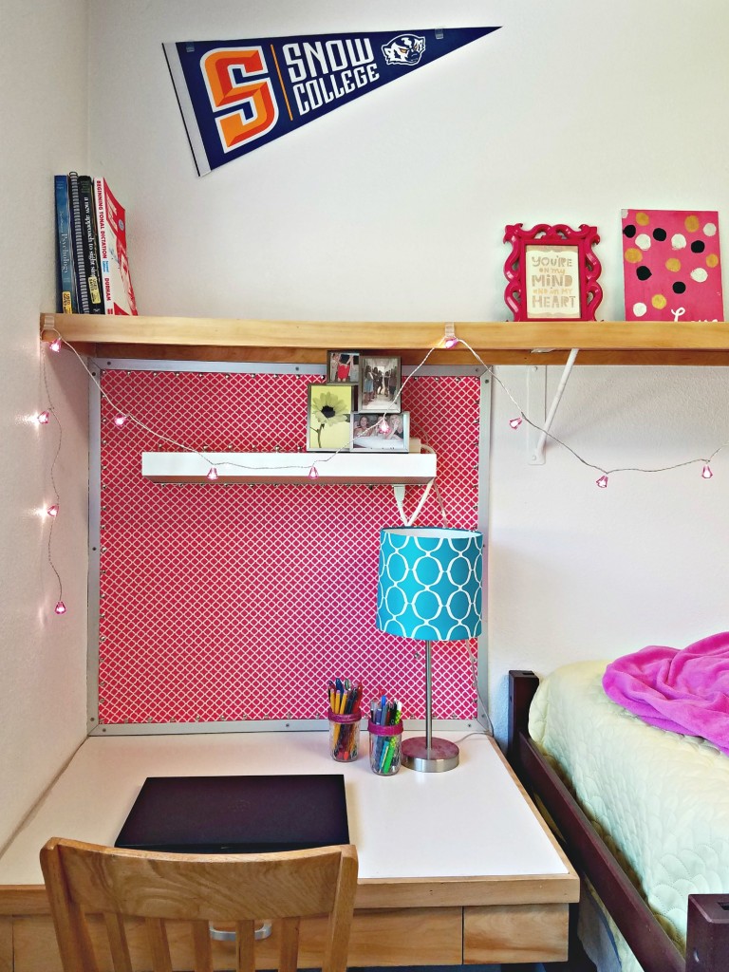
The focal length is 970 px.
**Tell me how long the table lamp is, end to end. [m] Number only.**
0.45

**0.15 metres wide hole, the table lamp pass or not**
no

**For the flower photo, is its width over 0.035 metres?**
yes

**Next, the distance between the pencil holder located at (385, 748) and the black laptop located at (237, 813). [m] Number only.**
0.31

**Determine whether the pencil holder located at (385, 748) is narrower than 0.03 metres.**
no

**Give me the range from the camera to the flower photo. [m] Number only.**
1.91

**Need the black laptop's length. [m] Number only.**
0.37

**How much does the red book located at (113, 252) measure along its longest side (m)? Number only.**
0.26

